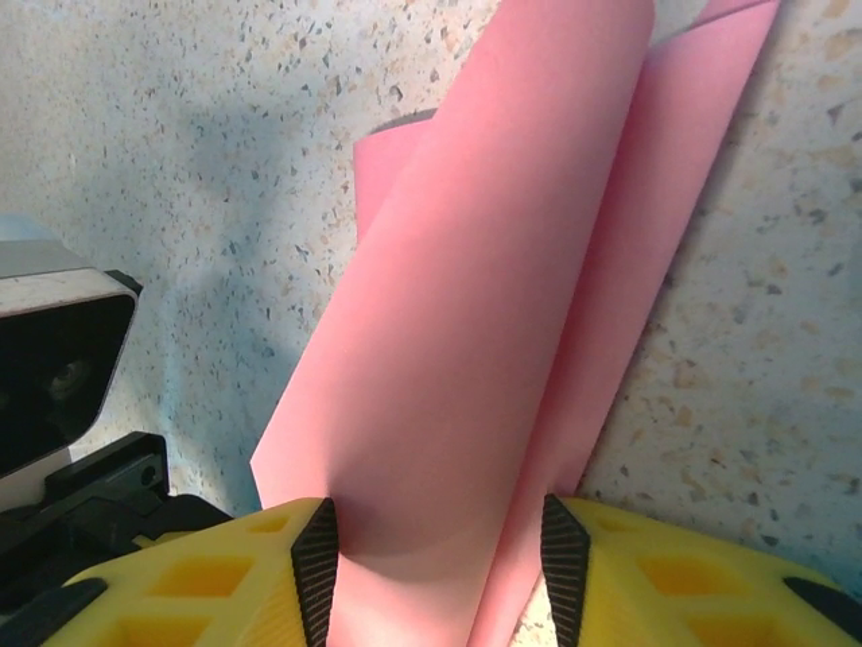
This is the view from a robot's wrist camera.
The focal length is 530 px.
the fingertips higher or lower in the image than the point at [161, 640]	Higher.
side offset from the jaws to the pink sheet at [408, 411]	Left by 0.5 centimetres.
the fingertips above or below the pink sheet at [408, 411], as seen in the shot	Below.
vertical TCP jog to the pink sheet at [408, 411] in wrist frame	Up by 2.2 centimetres.
